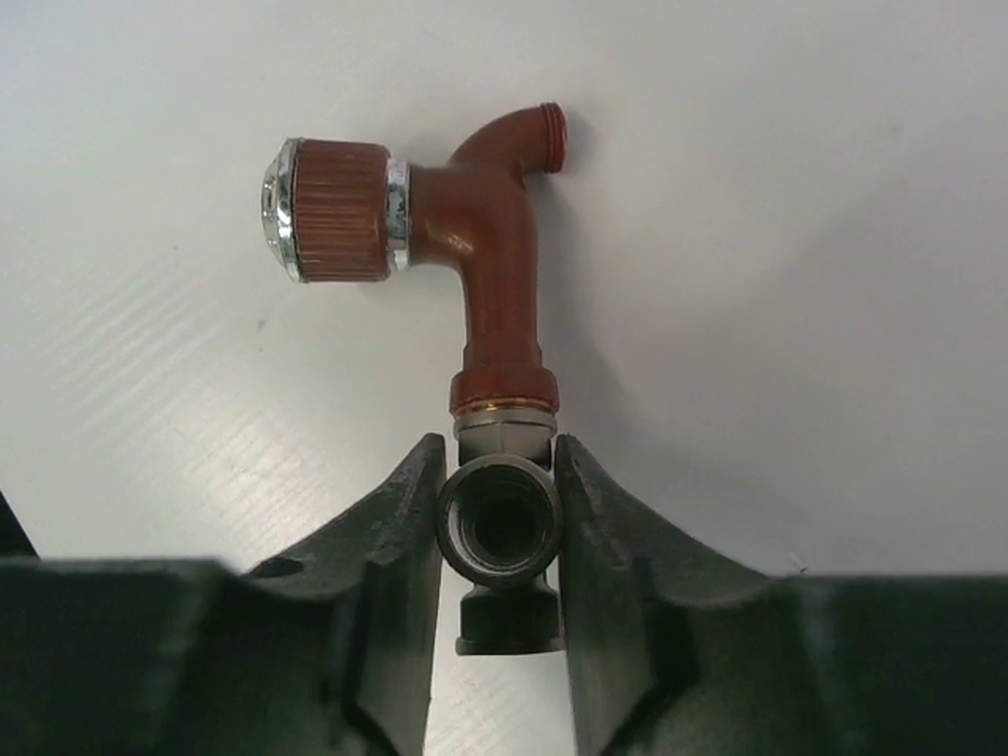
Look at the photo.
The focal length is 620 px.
Input: Hey, can you tell me if the knob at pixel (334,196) is wider than 1 inch?
Output: Yes
Input: left or right: which way must the knob shift to be centred horizontally in the frame?
Output: right
